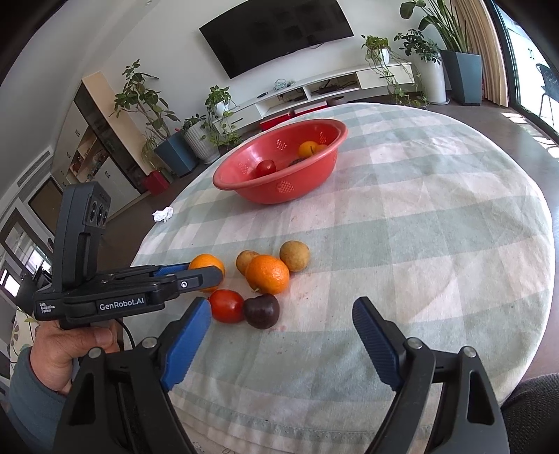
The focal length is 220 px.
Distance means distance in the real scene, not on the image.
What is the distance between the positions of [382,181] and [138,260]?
0.443 metres

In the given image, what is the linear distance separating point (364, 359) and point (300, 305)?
0.228ft

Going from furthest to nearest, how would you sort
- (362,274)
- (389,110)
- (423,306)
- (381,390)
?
(389,110), (362,274), (423,306), (381,390)

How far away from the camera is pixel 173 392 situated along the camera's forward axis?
147mm

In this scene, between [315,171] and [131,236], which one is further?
[131,236]

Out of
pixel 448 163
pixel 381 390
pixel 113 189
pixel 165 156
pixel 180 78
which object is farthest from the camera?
pixel 113 189

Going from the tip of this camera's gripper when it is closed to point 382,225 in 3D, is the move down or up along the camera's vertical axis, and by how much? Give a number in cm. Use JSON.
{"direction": "up", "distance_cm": 5.3}

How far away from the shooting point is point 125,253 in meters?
1.867

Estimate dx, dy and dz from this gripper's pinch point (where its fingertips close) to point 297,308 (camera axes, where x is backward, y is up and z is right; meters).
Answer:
(-0.040, -0.017, 0.013)

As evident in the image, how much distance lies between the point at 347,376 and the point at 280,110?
7.228 feet

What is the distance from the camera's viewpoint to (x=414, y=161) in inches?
8.68

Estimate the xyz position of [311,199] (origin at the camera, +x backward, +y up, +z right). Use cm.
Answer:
(-25.4, 5.2, 3.8)

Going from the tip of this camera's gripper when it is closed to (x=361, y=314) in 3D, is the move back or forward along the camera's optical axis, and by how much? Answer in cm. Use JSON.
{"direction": "back", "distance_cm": 3.1}

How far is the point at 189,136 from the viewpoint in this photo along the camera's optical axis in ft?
6.644

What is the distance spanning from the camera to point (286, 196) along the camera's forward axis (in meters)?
0.248

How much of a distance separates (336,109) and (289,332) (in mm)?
546

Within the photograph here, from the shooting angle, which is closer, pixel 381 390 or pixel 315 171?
pixel 381 390

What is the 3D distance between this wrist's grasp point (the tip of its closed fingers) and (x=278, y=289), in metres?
0.043

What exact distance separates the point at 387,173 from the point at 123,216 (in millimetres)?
3915

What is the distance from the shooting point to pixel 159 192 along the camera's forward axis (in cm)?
256.9

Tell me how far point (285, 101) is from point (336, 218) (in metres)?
2.248

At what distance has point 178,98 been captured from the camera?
1949 millimetres

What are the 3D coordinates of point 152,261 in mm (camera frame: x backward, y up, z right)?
(-338, -35, -231)

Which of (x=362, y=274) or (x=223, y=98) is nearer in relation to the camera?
(x=362, y=274)

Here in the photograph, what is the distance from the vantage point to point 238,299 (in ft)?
0.580

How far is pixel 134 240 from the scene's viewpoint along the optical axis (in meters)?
1.958

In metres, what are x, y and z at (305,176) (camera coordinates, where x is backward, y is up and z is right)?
(-0.225, 0.072, 0.027)
